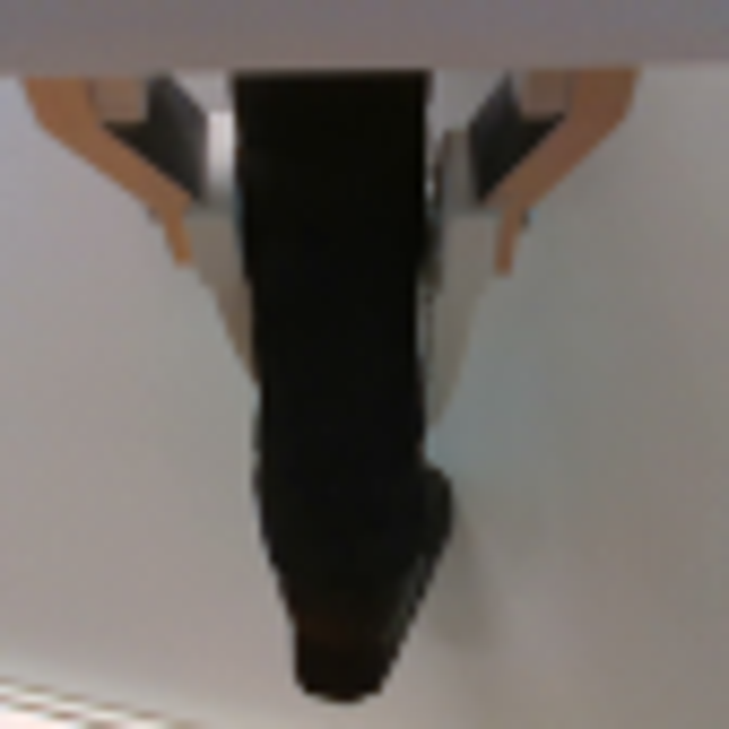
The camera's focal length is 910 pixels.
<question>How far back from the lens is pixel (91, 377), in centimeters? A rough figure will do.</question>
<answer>34</answer>
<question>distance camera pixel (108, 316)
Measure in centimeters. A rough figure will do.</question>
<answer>33</answer>
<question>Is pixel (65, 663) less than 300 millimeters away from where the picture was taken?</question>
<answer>No.</answer>
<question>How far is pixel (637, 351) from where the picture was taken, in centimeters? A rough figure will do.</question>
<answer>31</answer>
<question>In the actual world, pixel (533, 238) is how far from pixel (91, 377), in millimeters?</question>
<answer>169</answer>
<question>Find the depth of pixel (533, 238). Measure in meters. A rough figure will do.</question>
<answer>0.31</answer>
